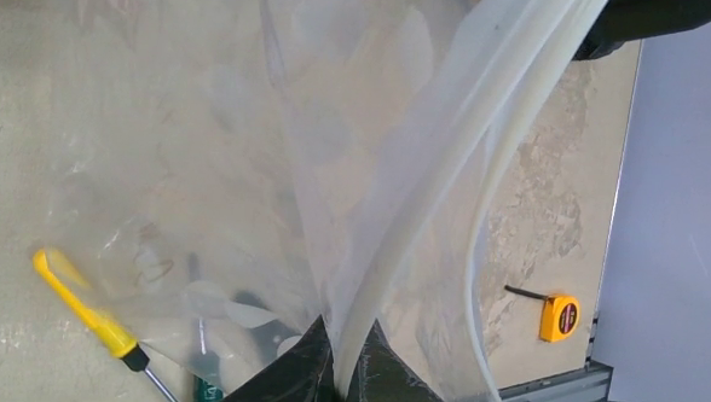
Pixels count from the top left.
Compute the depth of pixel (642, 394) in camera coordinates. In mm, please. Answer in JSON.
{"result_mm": 717}

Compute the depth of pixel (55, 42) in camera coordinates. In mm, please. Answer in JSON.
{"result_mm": 309}

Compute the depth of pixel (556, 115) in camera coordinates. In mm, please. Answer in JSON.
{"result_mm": 604}

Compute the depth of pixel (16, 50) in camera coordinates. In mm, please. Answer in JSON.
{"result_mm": 298}

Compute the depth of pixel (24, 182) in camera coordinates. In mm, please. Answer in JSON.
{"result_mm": 307}

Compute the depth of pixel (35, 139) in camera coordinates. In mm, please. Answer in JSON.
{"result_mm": 308}

